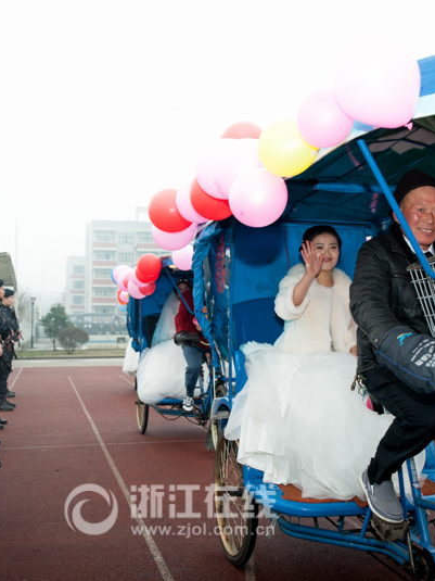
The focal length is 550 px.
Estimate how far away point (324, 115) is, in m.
2.570
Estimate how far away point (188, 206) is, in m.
4.512
